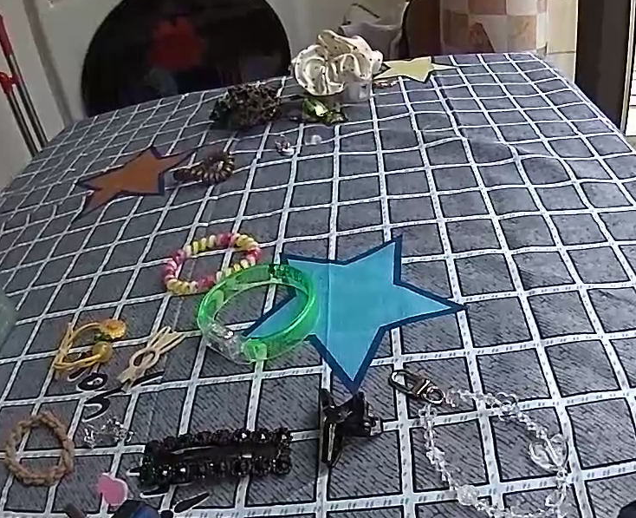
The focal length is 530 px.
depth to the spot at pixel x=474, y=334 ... 11.4 in
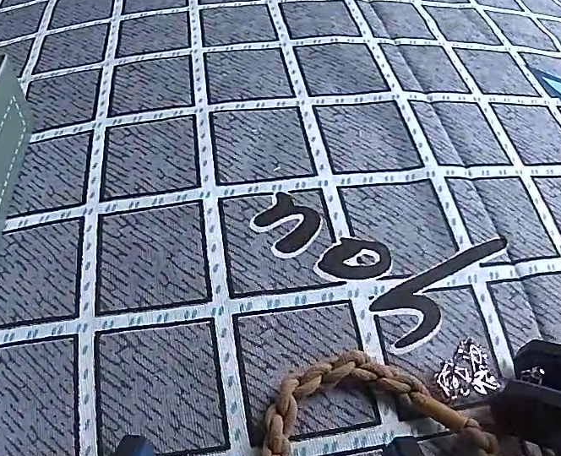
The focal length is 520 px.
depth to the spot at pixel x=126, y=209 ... 6.5 in
